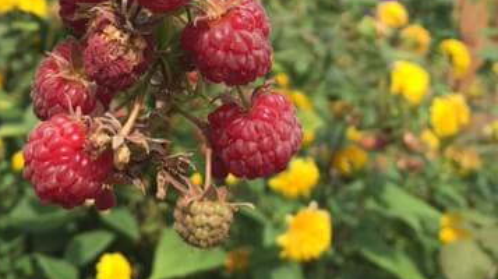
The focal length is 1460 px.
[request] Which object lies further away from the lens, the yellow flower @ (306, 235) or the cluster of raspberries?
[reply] yellow flower
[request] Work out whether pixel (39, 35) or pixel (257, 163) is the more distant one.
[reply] pixel (39, 35)
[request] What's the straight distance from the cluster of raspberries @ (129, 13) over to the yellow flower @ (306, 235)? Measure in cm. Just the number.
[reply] 42.1
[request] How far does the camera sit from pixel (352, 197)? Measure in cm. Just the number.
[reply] 80.3
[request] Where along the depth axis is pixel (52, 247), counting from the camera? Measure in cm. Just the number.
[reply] 75.1
